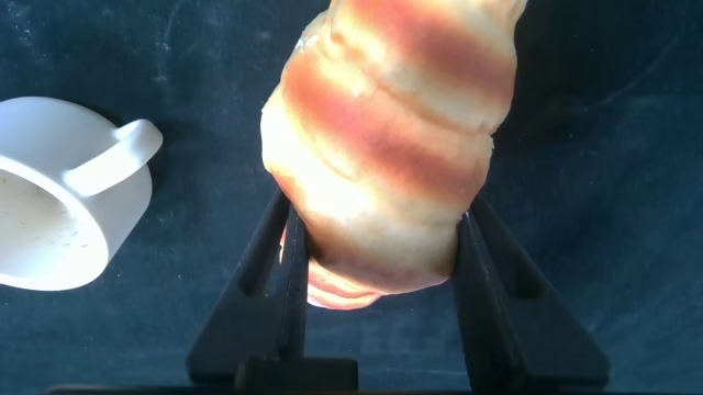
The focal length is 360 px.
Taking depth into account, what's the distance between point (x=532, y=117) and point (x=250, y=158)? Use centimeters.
About 9.7 centimeters.
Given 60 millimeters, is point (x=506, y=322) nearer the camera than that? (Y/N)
N.
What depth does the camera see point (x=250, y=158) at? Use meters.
Around 0.125 meters.
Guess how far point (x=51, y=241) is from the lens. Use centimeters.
It's about 12.4 centimeters away.
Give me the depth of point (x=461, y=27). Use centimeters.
I'd say 8.2 centimeters.
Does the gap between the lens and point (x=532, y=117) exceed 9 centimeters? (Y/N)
Y.
